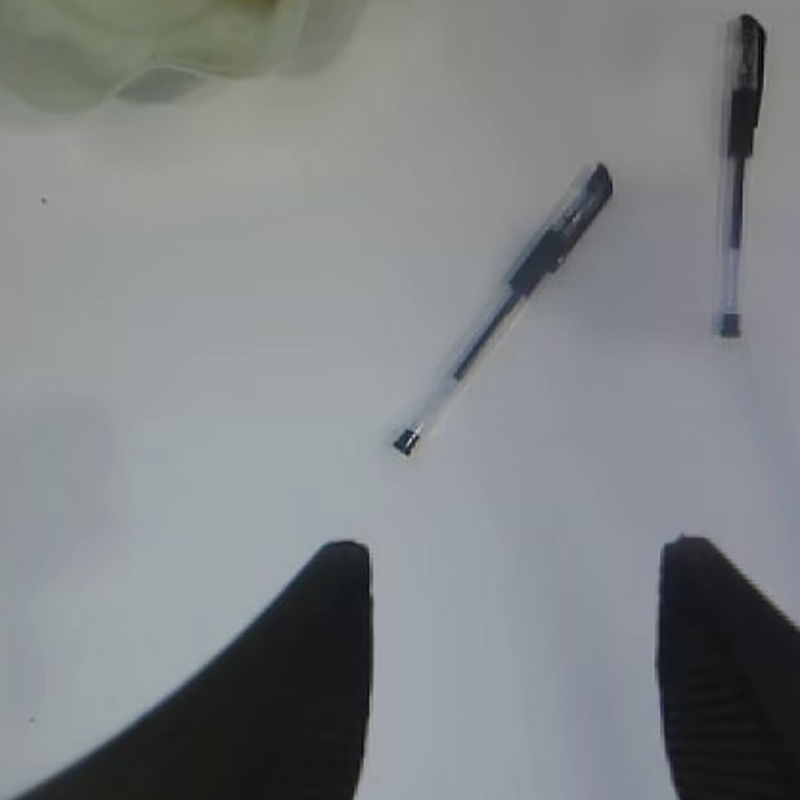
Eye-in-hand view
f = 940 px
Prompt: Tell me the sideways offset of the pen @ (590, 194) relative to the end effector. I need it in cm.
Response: right 3.4 cm

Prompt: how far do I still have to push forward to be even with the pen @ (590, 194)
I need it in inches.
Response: 11.9 in

